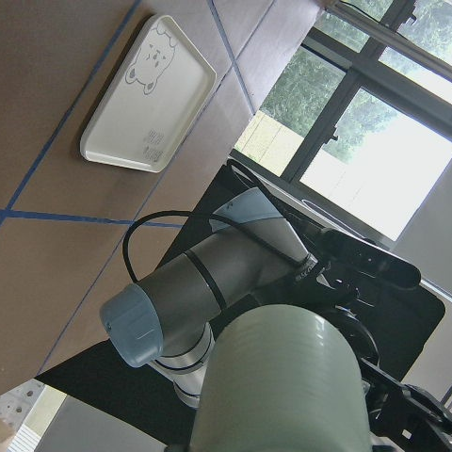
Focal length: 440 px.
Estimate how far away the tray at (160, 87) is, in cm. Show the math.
Real size ≈ 22.4 cm
Opposite edges: (116, 165), (188, 38)
Size in pixels = √((188 - 116)² + (165 - 38)²) = 146 px
Depth = focal length × real size / size in pixels = 440 × 22.4 / 146 = 67.5 cm
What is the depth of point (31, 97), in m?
0.454
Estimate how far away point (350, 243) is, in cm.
43.4
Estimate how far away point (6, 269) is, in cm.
60.0
